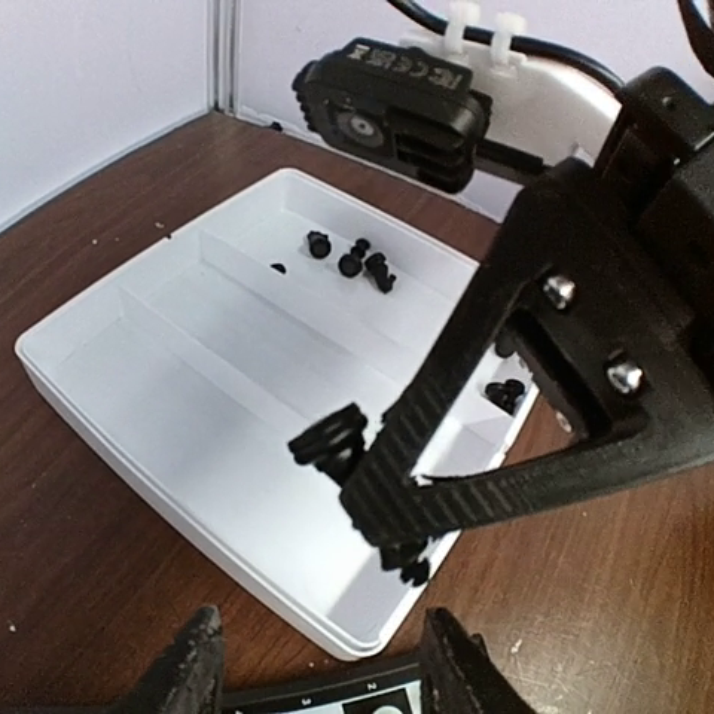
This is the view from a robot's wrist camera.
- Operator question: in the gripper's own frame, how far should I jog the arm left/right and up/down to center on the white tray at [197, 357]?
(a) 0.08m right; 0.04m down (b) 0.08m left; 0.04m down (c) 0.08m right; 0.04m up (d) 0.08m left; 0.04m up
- (b) 0.08m left; 0.04m down
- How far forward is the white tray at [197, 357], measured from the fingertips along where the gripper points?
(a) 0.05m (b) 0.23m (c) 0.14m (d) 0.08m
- (b) 0.23m
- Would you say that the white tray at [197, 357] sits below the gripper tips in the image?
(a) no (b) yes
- (a) no
